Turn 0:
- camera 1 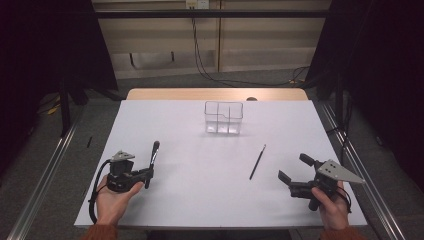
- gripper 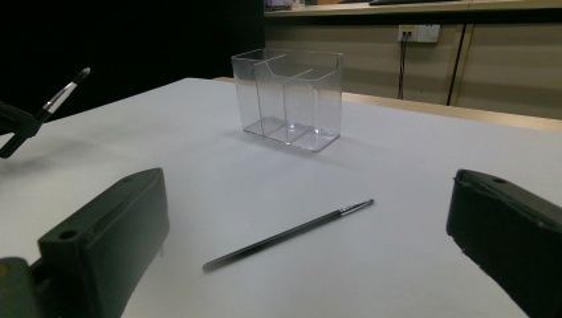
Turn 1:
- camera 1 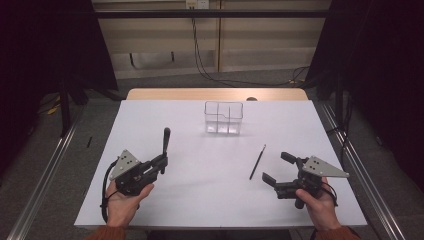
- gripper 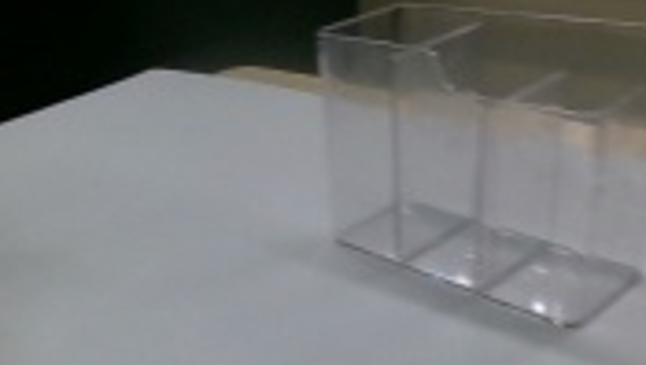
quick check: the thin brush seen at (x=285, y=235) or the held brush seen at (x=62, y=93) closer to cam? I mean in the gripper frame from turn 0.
the thin brush
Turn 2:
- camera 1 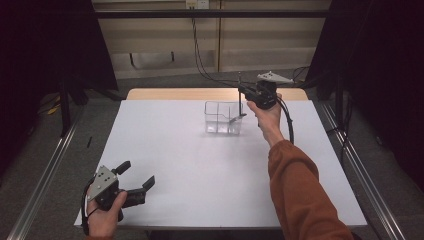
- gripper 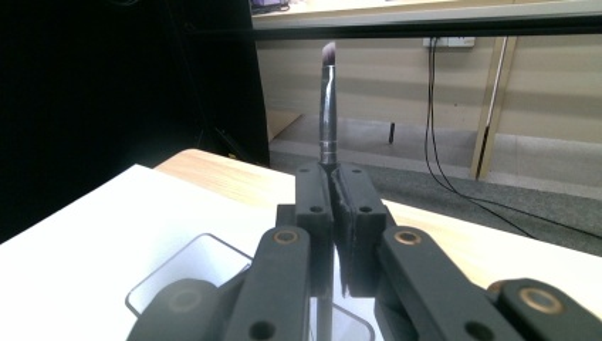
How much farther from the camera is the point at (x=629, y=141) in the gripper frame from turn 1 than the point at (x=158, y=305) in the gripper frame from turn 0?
11.2 centimetres
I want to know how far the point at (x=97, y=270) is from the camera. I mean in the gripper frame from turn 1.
~37.6 centimetres
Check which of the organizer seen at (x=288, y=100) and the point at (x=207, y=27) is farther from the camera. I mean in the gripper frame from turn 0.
the point at (x=207, y=27)
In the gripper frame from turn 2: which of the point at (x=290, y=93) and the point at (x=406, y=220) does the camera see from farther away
the point at (x=290, y=93)
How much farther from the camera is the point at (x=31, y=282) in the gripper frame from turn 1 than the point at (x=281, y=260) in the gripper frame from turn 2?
30.8 centimetres
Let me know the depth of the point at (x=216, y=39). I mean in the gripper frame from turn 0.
~131.4 centimetres
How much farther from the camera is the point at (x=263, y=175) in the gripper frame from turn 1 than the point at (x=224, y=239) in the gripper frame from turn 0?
24.4 centimetres
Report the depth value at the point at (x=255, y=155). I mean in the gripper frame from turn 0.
~34.0 centimetres
